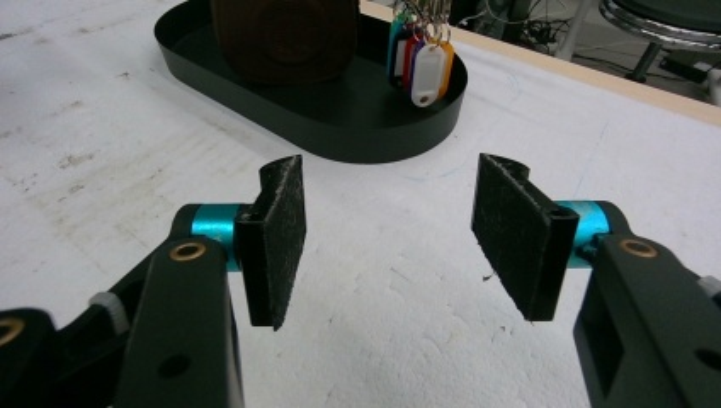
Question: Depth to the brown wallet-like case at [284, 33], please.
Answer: 28.5 centimeters.

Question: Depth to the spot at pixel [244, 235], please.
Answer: 7.7 centimeters.

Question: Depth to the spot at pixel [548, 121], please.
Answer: 29.0 centimeters.

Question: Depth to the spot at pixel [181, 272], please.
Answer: 6.6 centimeters.

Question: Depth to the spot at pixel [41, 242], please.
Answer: 20.8 centimeters.

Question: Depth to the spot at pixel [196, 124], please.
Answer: 28.1 centimeters.

